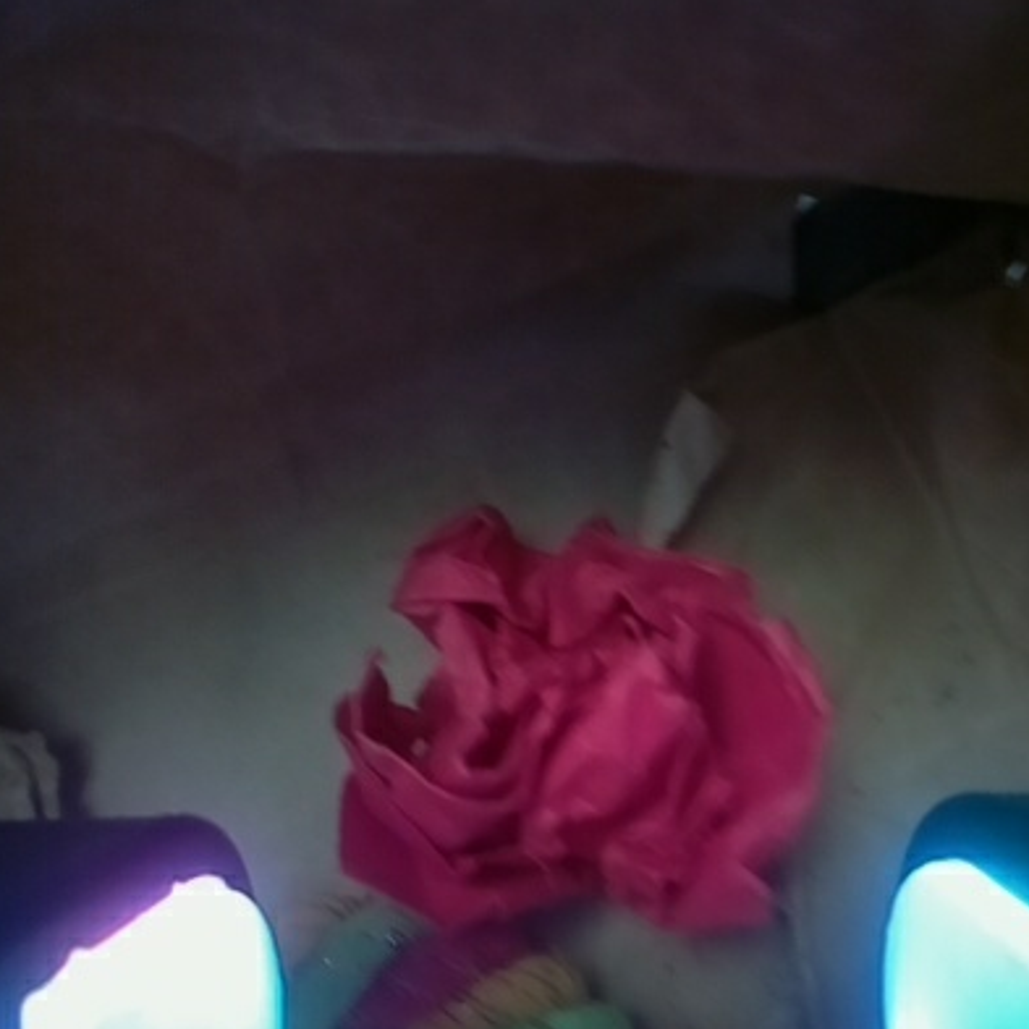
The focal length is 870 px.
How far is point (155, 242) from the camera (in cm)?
10.7
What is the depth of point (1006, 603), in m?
0.143
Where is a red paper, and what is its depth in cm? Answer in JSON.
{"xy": [611, 737], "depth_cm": 9.4}
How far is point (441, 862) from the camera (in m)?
0.103
